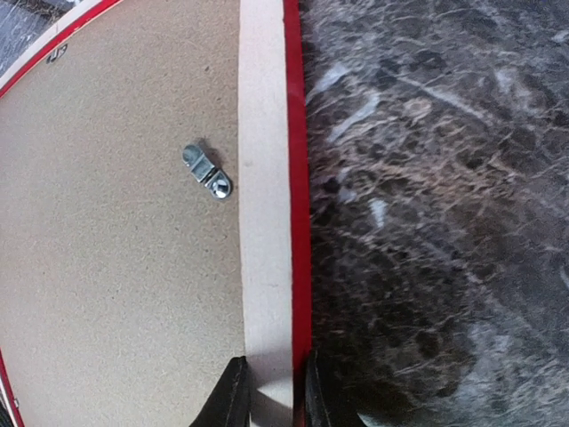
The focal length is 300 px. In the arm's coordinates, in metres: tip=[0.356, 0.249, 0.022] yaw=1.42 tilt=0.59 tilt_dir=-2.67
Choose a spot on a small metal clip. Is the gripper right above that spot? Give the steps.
Small metal clip: at (204, 171)
Going straight down, the gripper lands at: (277, 368)
Error right in the picture ≈ -0.031 m
Error up in the picture ≈ 0.068 m
Picture right, in the arm's axes = (cos(yaw), sin(yaw)) = (cos(1.42), sin(1.42)) = (0.150, 0.989)
Picture up, in the arm's axes = (-sin(yaw), cos(yaw)) = (-0.989, 0.150)
Move = error right · picture right + error up · picture up = -0.031 · (0.150, 0.989) + 0.068 · (-0.989, 0.150) = (-0.072, -0.020) m
New position = tip + move = (0.356, 0.249) + (-0.072, -0.020) = (0.284, 0.229) m
Length of the move = √((-0.072)² + (-0.020)²) = 0.075 m
Lined up (within 0.02 m)? 0.075 ≥ 0.02, so no
